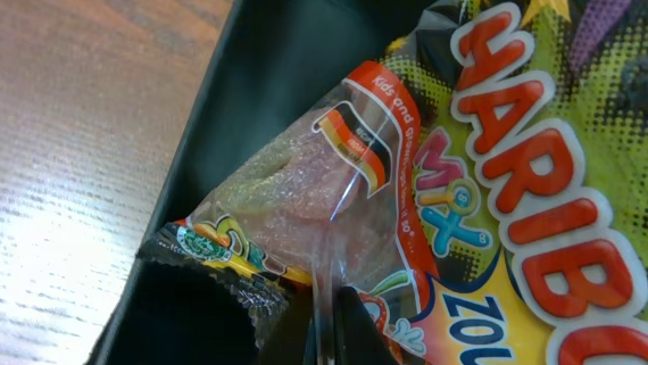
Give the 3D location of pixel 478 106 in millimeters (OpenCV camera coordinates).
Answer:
(36, -18, 85)

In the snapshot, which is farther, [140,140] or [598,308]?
[140,140]

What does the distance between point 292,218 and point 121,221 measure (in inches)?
5.22

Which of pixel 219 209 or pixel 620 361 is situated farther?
pixel 219 209

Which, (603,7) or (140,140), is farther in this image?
(140,140)

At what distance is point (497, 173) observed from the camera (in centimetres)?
8.2

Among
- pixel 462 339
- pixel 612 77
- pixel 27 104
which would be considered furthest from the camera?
pixel 27 104

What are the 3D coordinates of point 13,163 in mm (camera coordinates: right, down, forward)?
(-144, -9, 168)

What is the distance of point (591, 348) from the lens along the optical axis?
2.91 inches

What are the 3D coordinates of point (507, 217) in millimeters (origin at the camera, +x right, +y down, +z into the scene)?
(40, 8, 81)

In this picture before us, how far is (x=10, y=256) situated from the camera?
17.4cm

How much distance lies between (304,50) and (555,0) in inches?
5.46

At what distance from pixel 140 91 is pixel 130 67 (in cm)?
1.2

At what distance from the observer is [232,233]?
0.317 feet

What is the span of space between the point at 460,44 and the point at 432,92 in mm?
13

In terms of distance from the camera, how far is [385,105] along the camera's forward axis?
0.085 m

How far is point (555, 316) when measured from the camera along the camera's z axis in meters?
0.077

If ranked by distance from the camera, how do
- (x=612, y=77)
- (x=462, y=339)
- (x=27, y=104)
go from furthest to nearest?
(x=27, y=104) → (x=462, y=339) → (x=612, y=77)

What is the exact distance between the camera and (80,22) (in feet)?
0.550

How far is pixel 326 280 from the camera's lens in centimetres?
9.2

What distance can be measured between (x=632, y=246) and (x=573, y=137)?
2.3 centimetres

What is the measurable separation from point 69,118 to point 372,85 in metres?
0.158

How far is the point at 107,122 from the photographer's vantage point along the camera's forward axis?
0.177 metres
